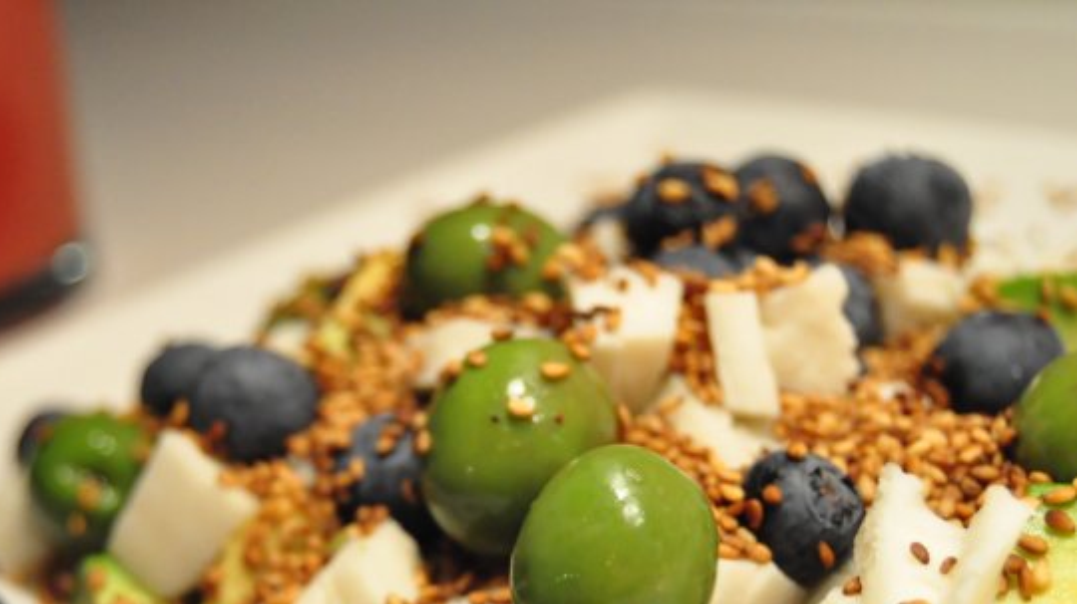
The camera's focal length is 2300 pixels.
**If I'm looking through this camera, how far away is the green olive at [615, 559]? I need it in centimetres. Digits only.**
22.3

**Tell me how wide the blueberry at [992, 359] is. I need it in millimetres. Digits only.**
14

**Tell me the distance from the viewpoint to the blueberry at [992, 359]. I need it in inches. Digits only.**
10.0

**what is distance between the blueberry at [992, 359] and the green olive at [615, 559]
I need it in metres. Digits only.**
0.058

